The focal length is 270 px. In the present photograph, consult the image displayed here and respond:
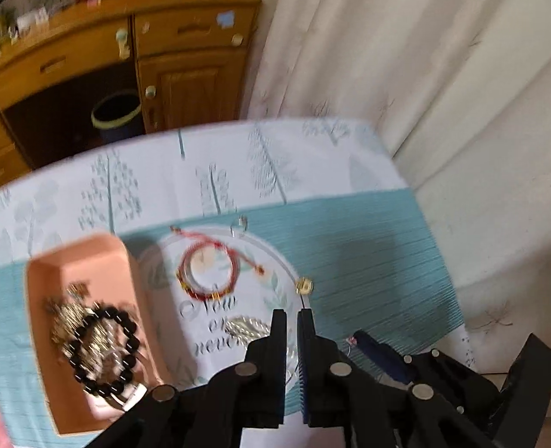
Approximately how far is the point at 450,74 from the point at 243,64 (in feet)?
2.141

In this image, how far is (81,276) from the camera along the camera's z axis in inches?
9.00

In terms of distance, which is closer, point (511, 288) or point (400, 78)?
point (511, 288)

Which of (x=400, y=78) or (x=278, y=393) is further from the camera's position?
(x=400, y=78)

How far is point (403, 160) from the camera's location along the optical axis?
16.40 inches

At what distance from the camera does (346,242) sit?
0.320 meters

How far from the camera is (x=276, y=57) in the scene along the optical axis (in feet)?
1.970

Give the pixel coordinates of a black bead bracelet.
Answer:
(105,351)

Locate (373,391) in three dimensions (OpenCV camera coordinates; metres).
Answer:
(0.027, 0.046, 0.059)

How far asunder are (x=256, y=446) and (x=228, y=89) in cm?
93.3

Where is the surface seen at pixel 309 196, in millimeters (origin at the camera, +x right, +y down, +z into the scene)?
(44, -36, 337)

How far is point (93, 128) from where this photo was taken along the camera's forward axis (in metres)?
1.004

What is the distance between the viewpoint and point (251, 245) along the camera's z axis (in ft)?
0.953

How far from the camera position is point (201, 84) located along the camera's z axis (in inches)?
29.77

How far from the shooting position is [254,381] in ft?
0.235

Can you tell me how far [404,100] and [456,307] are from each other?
13.15 inches

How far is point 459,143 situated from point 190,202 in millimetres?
366

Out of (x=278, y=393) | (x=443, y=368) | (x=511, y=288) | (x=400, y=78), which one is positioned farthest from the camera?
(x=400, y=78)
